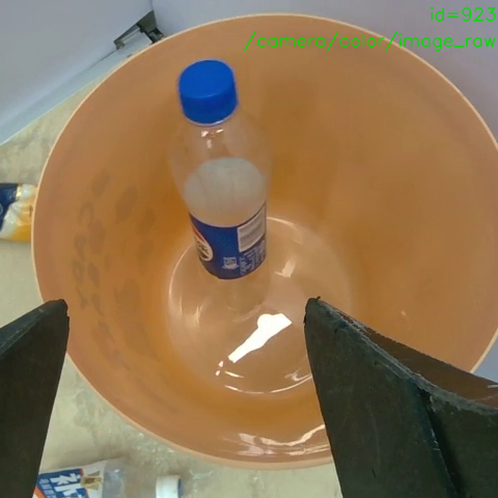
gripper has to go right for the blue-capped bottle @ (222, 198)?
Yes

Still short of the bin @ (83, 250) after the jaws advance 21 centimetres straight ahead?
No

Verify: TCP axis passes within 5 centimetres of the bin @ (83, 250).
No

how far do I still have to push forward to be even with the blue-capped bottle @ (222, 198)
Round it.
About 10 centimetres

